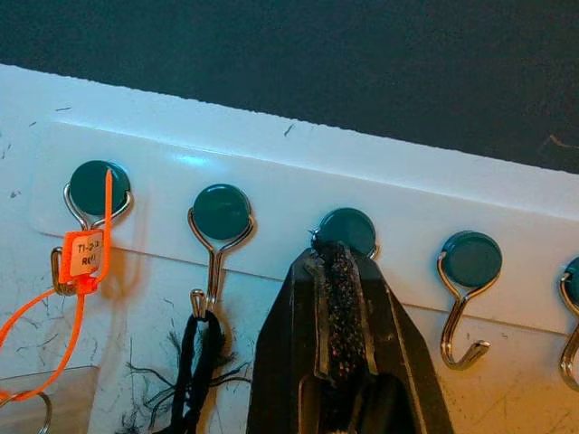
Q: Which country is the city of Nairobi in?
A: Nairobi is in Kenya.
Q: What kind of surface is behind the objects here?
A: A scuffed white panel
Q: How far away does pixel (359, 284) sit from the point where this was shot, in millimetres?
A: 82 millimeters
Q: How far into the scene is pixel (536, 284), counting from the camera, in millimetres?
A: 119 millimeters
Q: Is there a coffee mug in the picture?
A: No, there isn't.
Q: At what distance from the camera does pixel (42, 16) appear, in millimetres?
A: 121 millimeters
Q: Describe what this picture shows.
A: A dark gripper reaches toward a row of green-topped metal hooks on a white strip, with an orange tag and a frayed black cord hanging from two of them.
